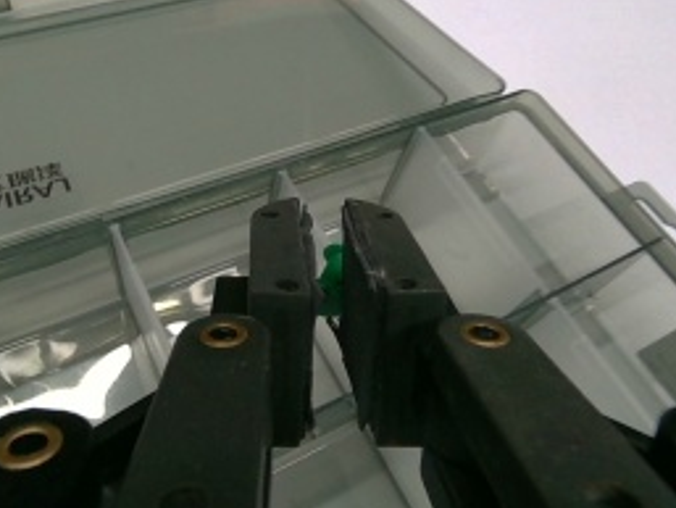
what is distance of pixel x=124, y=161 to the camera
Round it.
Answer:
The z-distance from the camera to pixel x=124, y=161 is 19 cm.
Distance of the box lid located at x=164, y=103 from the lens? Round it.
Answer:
Measured from the camera, the box lid located at x=164, y=103 is 21 cm away.
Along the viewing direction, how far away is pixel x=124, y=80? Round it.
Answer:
In this image, the depth of pixel x=124, y=80 is roughly 21 cm.
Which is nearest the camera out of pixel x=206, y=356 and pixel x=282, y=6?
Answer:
Of pixel x=206, y=356 and pixel x=282, y=6, the one in front from the camera's view is pixel x=206, y=356.
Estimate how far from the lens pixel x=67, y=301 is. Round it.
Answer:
From where the picture was taken, pixel x=67, y=301 is about 16 cm away.
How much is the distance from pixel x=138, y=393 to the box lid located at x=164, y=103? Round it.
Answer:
As the crow flies, pixel x=138, y=393 to the box lid located at x=164, y=103 is 11 cm.
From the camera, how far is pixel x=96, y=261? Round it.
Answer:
The distance between the lens and pixel x=96, y=261 is 15 cm.
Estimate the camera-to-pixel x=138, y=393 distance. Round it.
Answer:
Seen from the camera, pixel x=138, y=393 lies at a depth of 16 cm.
